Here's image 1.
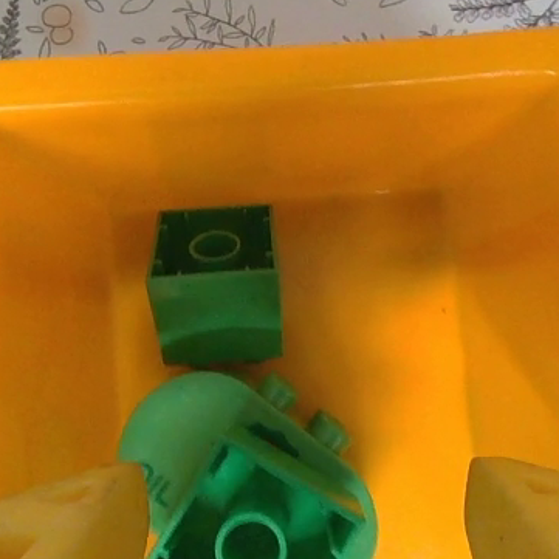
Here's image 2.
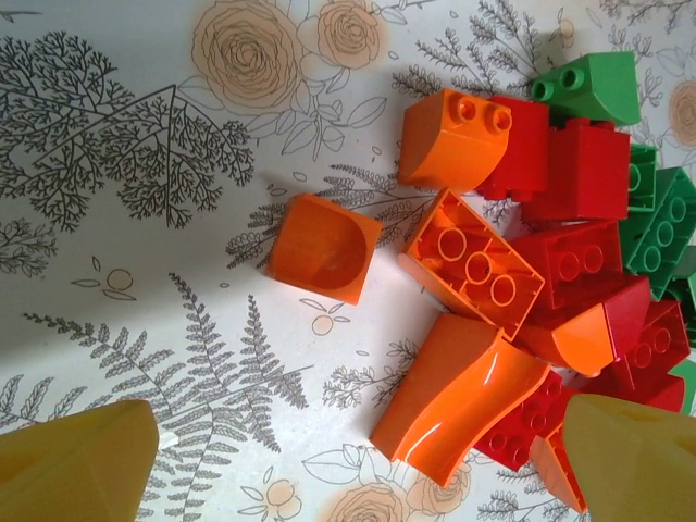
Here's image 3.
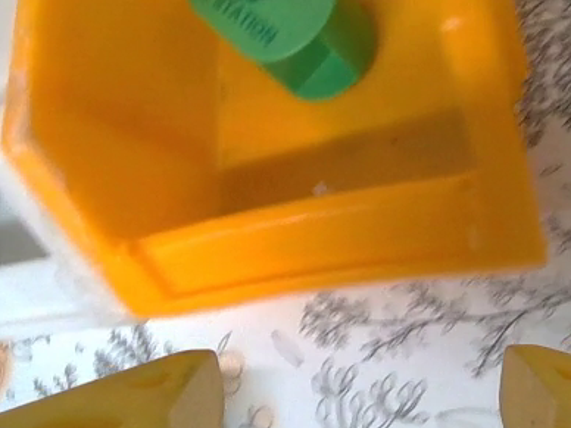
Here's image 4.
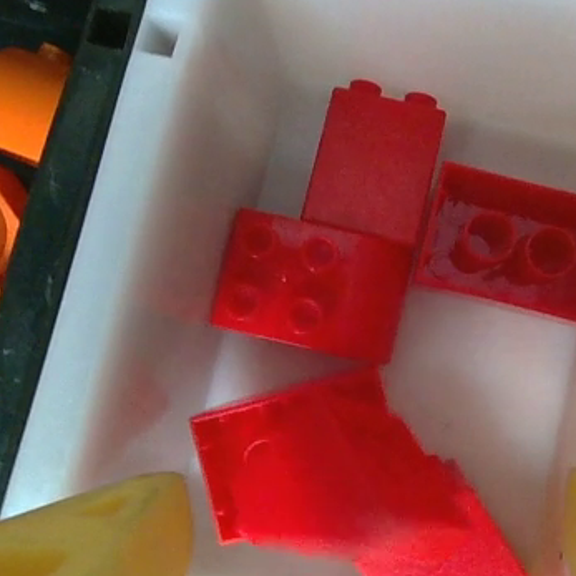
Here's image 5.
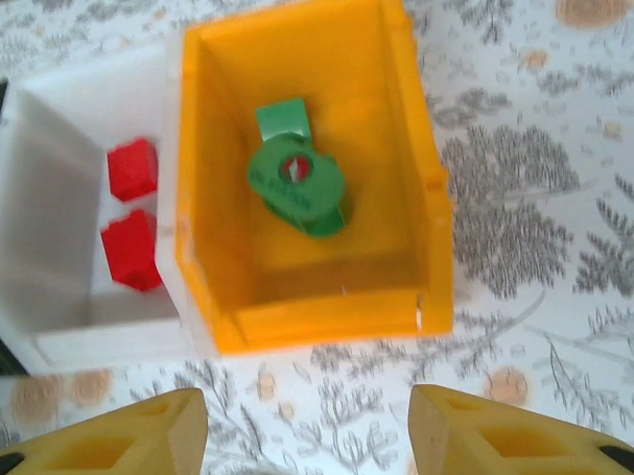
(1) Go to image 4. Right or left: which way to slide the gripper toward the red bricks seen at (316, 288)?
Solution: left
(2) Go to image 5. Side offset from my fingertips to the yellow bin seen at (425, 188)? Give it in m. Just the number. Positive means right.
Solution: 0.051
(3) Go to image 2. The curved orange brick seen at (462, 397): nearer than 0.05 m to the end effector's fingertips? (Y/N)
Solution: N
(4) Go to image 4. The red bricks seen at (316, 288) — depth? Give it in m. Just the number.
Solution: 0.163
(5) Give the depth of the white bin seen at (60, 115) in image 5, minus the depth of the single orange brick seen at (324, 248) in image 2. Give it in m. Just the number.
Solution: 0.117
